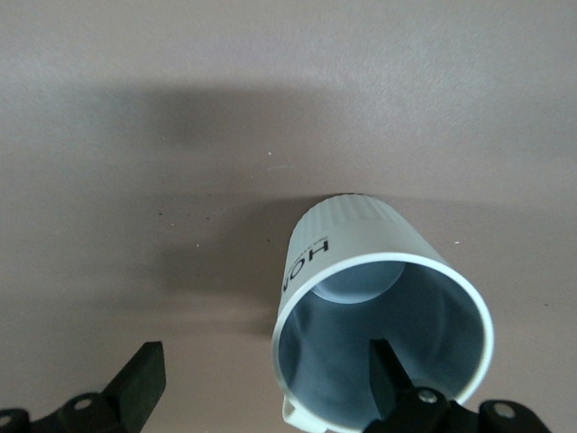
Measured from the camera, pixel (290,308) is 0.126 meters away.
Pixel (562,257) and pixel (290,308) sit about 0.182 meters from each other.
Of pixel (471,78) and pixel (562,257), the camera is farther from pixel (562,257).
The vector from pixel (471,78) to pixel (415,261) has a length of 0.112 meters.
